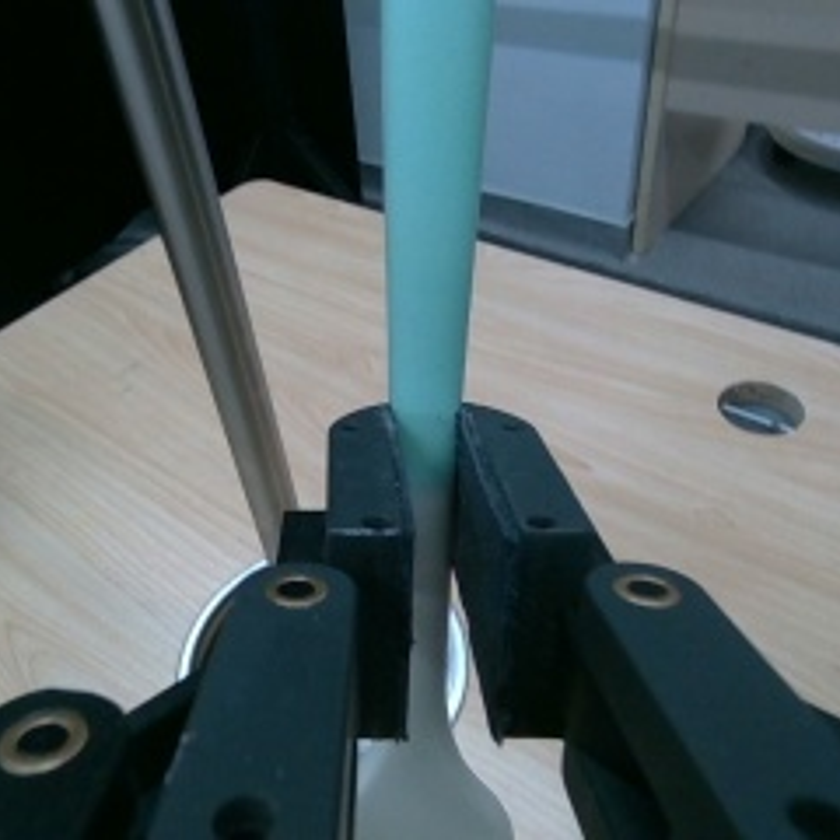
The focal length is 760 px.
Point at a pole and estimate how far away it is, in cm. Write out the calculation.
Position in the image: (197, 264)
Endpoints: (175, 282), (235, 264)
Size in the image = sqrt((235 - 175)**2 + (282 - 264)**2) = 63 px
Physical size ~ 1.9 cm
Depth = focal length * physical size / size in the image = 760 * 1.9 / 63 = 22.9 cm
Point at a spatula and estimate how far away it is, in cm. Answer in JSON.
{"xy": [432, 264], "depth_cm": 8.6}
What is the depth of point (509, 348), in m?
0.55
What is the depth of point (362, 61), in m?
1.73
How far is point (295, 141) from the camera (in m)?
1.63
